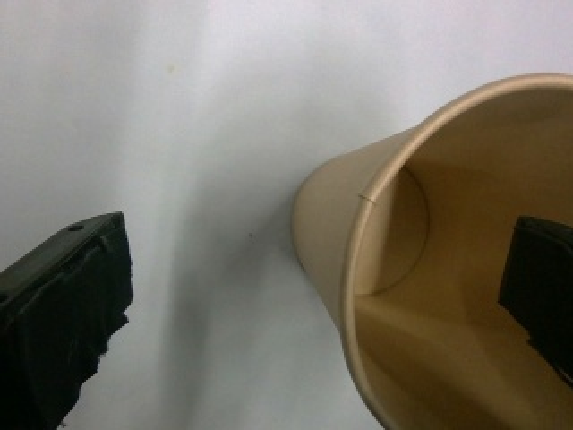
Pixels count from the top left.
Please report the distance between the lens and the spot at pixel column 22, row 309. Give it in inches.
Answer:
2.2 inches
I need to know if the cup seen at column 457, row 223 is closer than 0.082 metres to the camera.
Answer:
no
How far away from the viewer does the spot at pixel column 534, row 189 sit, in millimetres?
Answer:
104 millimetres
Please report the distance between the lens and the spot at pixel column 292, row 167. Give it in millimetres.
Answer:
142 millimetres
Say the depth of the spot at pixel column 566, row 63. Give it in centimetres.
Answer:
16.1 centimetres
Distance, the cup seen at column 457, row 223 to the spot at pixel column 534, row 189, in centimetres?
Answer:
3.5 centimetres
